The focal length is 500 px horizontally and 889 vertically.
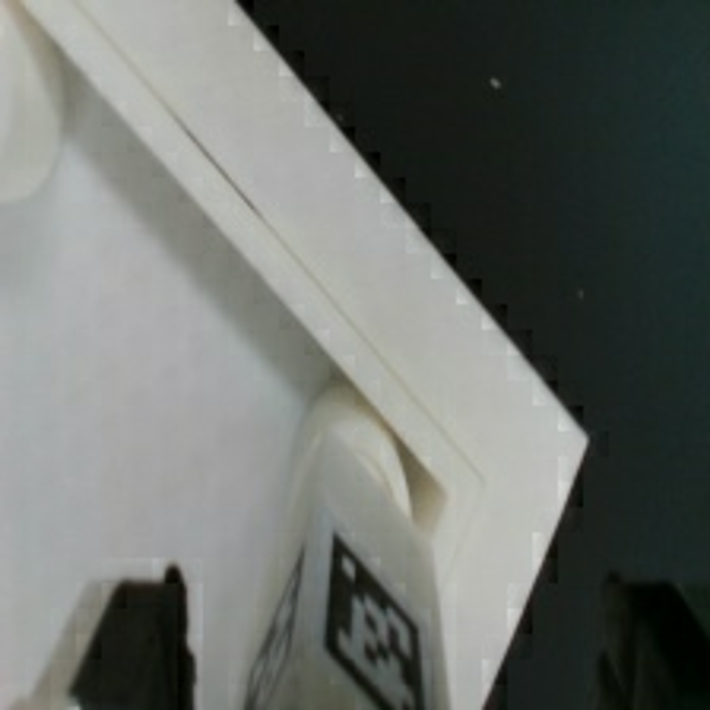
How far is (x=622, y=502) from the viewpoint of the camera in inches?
6.43

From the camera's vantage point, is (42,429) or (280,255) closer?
(280,255)

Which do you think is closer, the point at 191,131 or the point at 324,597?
the point at 324,597

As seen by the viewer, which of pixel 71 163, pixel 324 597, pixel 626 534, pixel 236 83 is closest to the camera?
pixel 324 597

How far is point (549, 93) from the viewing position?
151 millimetres

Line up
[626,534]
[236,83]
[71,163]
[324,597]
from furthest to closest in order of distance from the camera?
[626,534]
[71,163]
[236,83]
[324,597]

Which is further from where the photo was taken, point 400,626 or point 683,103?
point 683,103

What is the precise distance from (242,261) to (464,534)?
76mm

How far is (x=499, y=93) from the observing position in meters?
0.150

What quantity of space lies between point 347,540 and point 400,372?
0.038m

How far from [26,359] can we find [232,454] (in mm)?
60

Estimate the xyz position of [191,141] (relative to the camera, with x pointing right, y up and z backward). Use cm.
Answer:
(-3.9, 2.7, -11.7)

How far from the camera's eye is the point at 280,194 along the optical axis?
12.0 centimetres

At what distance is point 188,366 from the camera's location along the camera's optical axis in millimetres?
148

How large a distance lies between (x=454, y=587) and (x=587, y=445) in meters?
0.059

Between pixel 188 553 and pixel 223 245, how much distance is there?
0.054 m

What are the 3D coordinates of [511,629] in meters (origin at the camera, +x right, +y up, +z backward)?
(0.040, -0.042, -0.133)

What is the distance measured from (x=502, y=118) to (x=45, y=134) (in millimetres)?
128

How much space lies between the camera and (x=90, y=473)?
149 millimetres

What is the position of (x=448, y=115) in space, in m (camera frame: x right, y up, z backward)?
(0.026, 0.039, -0.149)

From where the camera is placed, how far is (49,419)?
0.147 meters

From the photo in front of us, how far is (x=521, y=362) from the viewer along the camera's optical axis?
12.8 cm

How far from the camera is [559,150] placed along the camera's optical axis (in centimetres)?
15.2
